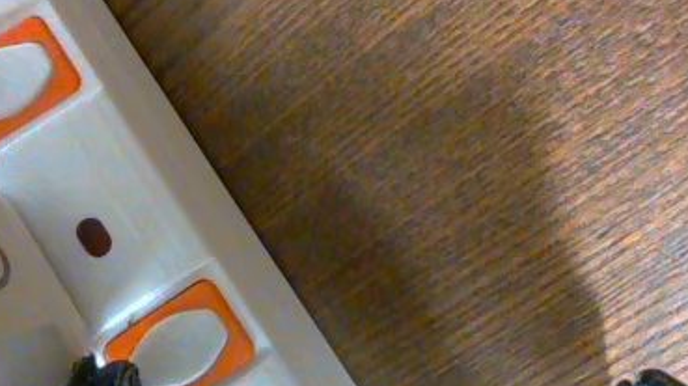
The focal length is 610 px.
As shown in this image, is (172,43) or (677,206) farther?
(172,43)

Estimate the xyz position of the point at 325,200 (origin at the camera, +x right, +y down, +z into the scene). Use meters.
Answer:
(-0.003, 0.001, 0.117)

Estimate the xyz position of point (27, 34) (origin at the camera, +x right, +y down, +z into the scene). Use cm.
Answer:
(-5.3, -2.7, 10.5)

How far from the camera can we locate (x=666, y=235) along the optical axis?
3.88 inches

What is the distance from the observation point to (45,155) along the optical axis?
104 mm

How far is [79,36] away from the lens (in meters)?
0.106

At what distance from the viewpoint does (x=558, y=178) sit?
10.3 cm

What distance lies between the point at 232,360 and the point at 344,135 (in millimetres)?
44

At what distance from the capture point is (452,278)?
111 millimetres

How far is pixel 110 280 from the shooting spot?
0.102 metres

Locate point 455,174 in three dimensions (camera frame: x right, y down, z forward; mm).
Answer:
(20, -3, 108)

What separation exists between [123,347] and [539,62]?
0.084m

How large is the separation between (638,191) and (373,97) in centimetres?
4.9

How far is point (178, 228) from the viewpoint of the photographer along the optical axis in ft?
0.338

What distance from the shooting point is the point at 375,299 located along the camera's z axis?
0.116 m

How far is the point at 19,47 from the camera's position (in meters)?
0.105

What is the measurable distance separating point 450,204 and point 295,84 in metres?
0.037

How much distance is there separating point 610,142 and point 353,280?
0.175ft

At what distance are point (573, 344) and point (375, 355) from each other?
0.121 feet

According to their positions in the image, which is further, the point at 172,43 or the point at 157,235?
the point at 172,43
